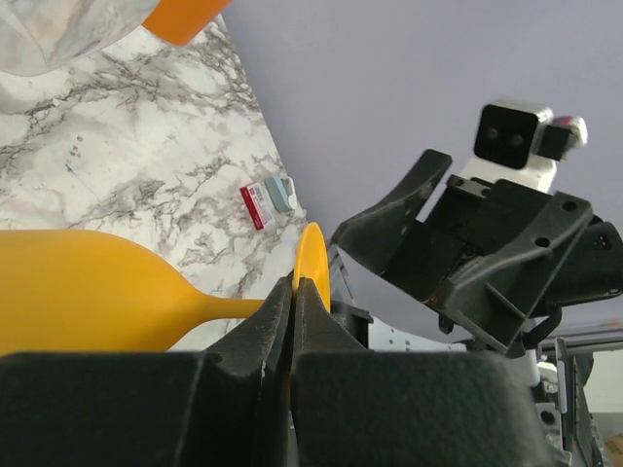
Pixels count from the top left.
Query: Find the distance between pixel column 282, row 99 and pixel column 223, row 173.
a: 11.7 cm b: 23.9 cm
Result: b
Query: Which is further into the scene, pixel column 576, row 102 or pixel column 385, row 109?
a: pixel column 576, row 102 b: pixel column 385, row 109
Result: b
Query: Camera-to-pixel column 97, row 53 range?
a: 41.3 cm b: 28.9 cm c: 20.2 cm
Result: a
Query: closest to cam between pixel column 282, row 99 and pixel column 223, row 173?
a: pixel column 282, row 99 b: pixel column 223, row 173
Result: b
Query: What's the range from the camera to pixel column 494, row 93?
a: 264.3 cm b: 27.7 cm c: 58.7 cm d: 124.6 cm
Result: c
